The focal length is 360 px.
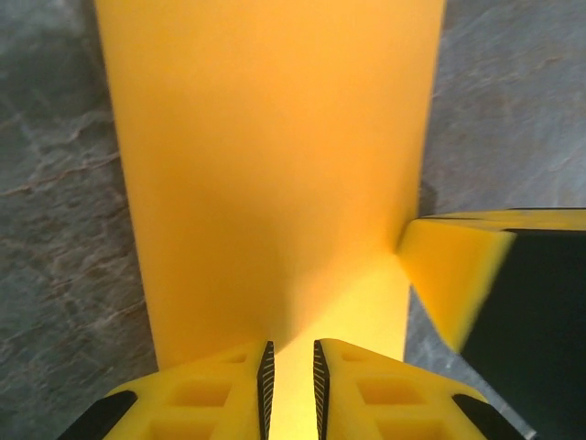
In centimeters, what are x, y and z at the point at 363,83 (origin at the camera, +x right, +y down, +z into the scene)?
(2.0, -3.5, 9.3)

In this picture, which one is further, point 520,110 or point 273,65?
point 520,110

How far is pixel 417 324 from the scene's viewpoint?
5.79 inches

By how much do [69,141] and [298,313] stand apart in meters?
0.068

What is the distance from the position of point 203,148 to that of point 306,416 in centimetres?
8.6

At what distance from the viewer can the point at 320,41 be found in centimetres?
8.2

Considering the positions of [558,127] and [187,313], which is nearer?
[187,313]

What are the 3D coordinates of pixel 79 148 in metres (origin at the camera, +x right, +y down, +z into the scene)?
(-0.037, -0.013, 0.064)

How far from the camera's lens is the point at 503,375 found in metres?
0.090

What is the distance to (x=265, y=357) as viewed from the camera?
8.2 centimetres

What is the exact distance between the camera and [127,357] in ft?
0.262

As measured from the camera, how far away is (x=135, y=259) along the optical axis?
7.5 centimetres

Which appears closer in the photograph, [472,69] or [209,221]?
[209,221]

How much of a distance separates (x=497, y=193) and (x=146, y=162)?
14.6cm

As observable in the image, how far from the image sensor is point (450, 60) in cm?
11.3

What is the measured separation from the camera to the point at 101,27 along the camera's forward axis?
6.0 cm

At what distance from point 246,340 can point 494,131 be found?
0.122 meters
